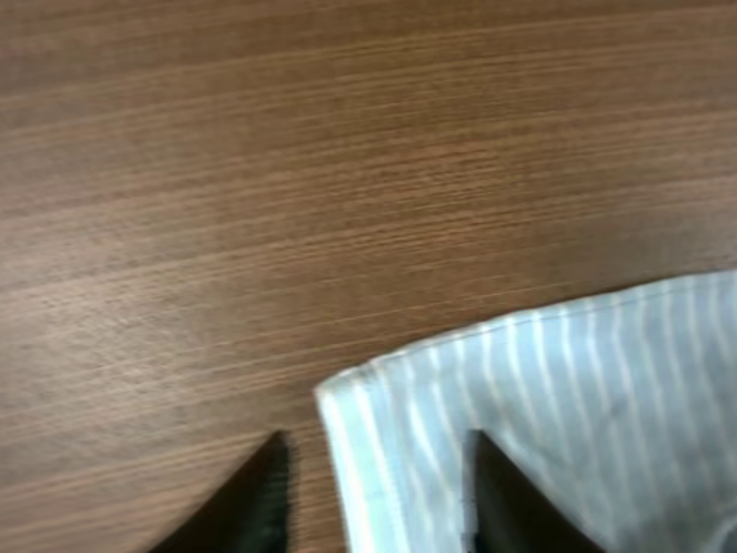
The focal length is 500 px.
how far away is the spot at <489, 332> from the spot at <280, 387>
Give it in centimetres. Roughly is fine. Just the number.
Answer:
8
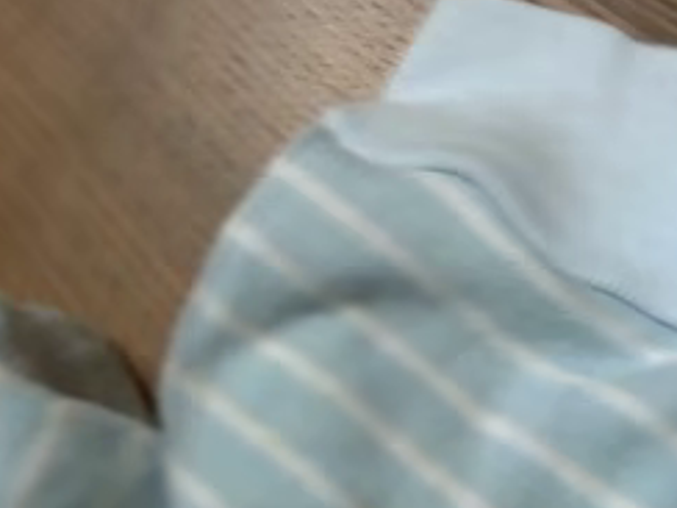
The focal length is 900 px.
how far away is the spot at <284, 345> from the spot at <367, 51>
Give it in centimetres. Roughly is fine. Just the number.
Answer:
5
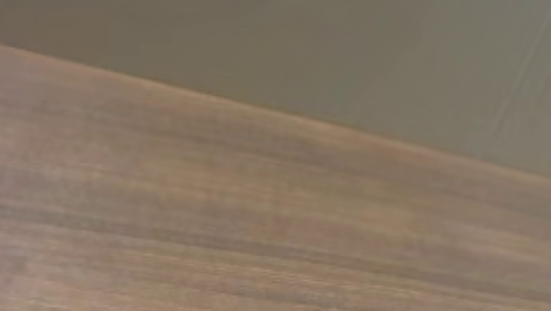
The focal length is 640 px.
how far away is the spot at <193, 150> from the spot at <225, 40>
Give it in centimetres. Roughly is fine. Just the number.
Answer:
13
